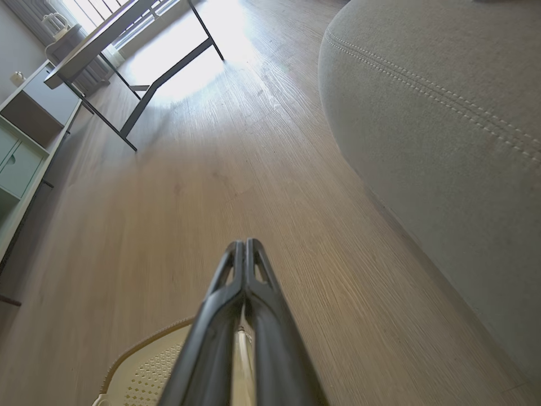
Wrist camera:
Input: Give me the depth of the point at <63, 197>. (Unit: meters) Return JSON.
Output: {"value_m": 1.49}
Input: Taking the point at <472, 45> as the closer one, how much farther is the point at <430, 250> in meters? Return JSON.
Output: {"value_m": 0.13}
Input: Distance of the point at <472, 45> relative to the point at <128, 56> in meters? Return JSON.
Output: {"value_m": 3.50}
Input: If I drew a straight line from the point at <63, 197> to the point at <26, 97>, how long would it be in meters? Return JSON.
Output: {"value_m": 0.73}
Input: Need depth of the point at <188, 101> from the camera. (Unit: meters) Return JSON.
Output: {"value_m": 1.39}
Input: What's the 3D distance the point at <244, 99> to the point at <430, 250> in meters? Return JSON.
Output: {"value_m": 0.95}
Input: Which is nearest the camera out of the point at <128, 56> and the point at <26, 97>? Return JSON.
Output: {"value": "point at <26, 97>"}
